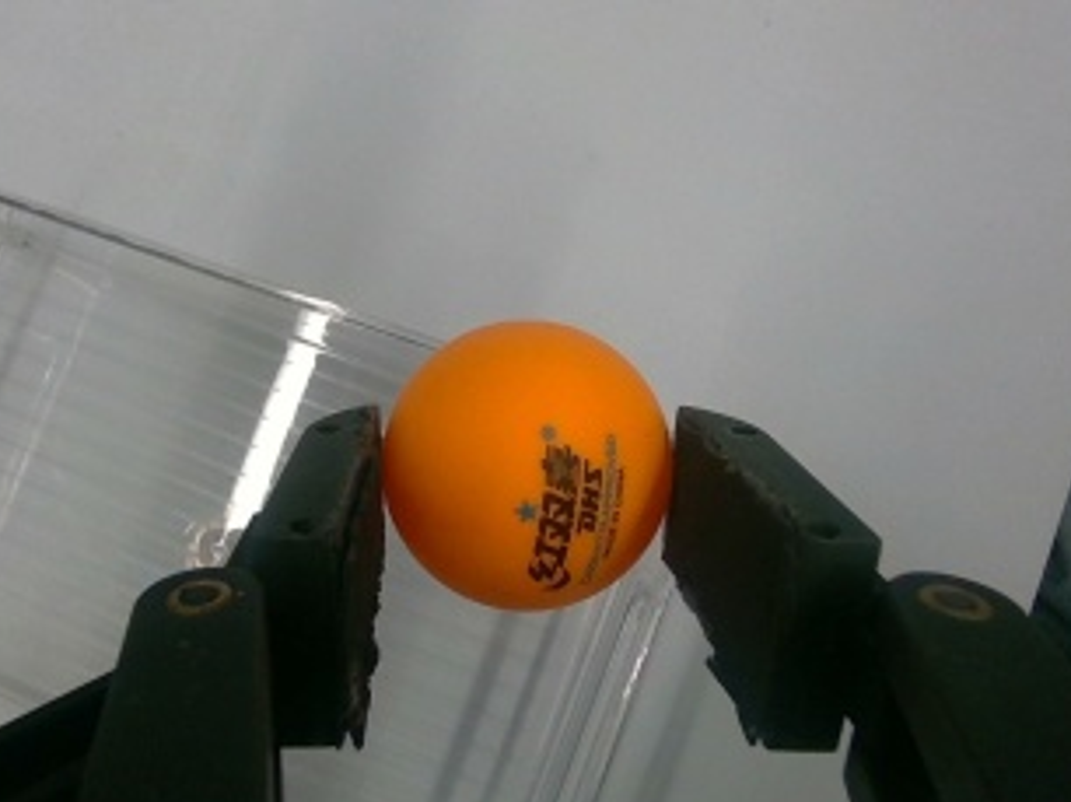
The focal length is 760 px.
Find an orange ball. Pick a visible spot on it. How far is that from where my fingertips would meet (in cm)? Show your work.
Where the fingertips would meet: pixel (526, 471), depth: about 11.4 cm
Orange ball: pixel (526, 436), depth: about 7.8 cm
Forward = object depth - fingertip depth = 7.8 - 11.4 = -3.6 cm
Right of the fingertips: about -0.3 cm
Down from the fingertips: about -0.6 cm
Distance = sqrt(forward^2 + right^2 + down^2) = sqrt((-3.6)^2 + (-0.3)^2 + (-0.6)^2) = 3.7 cm
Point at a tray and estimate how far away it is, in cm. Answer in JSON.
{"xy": [22, 393], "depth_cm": 27.6}
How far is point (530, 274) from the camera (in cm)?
25.8
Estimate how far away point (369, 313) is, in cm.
26.4
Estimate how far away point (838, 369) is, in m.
0.243
